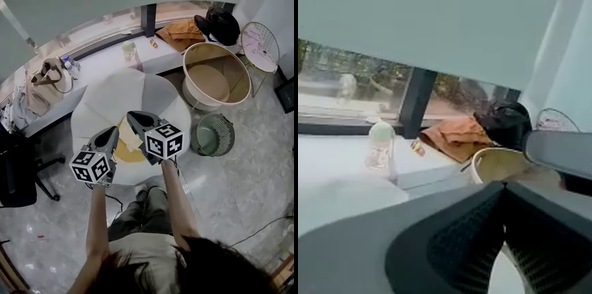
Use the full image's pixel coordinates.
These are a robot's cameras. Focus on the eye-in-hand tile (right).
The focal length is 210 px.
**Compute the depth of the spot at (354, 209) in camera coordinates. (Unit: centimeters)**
~64.6 centimeters

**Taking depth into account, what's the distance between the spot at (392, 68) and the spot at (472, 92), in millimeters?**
~752 millimeters

